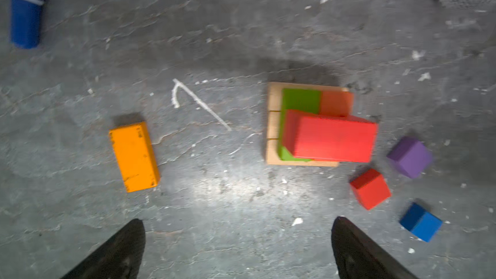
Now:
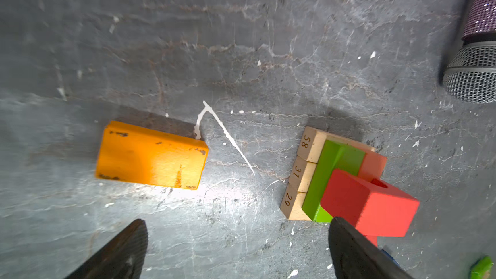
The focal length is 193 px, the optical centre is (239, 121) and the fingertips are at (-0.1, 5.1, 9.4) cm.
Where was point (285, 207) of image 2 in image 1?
[266, 156]
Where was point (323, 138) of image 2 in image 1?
[279, 87]
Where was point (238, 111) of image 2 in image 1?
[202, 81]
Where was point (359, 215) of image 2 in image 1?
[295, 142]
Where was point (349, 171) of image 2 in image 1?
[304, 110]
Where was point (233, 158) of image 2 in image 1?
[208, 119]
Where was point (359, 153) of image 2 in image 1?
[312, 92]
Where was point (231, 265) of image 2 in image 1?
[231, 208]
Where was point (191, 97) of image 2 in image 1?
[165, 78]
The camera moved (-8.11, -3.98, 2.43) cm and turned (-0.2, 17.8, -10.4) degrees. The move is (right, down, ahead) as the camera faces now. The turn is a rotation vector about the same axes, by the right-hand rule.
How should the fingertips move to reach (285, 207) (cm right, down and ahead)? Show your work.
Same point in image 1: (266, 156)
Lens distortion: small
Corrected for the turn = (266, 156) rotated by (0.2, -17.8, 10.4) degrees = (199, 154)
Shift in x = 199 - 285 = -86 px
Pixels from centre = 199 - 239 = -40 px
Depth = (focal length × move right - pixels from centre × move ahead) / shift = (193 × (-8.11) - (-40) × 2.43) / (-86) = (-1565.23 - (-97.2)) / (-86) = -1468.03 / (-86) = 17.1 cm
Right of the camera ≈ 4.1 cm
Down from the camera ≈ 7.1 cm
From the fingertips = (right, down, depth) - fingertips = (4.1, 7.1, 17.1) - (-0.1, 5.1, 9.4) = (4.2, 2.0, 7.7) cm
Is that point where the fingertips would close? no
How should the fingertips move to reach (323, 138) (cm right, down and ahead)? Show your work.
Same point in image 1: (279, 87)
Lens distortion: small
Corrected for the turn = (279, 87) rotated by (0.2, -17.8, 10.4) degrees = (224, 89)
Shift in x = 224 - 323 = -99 px
Pixels from centre = 224 - 239 = -15 px
Depth = (focal length × move right - pixels from centre × move ahead) / shift = (193 × (-8.11) - (-15) × 2.43) / (-99) = (-1565.23 - (-36.45)) / (-99) = -1528.78 / (-99) = 15.4 cm
Right of the camera = (x - centre x) × depth / focal length = (323 - 239) × 15.4 / 193 = 6.7 cm
Down from the camera = (y - centre y) × depth / focal length = (138 - 121) × 15.4 / 193 = 1.4 cm
From the fingertips = (right, down, depth) - fingertips = (6.7, 1.4, 15.4) - (-0.1, 5.1, 9.4) = (6.8, -3.7, 6.0) cm
Is that point where the fingertips would close? no
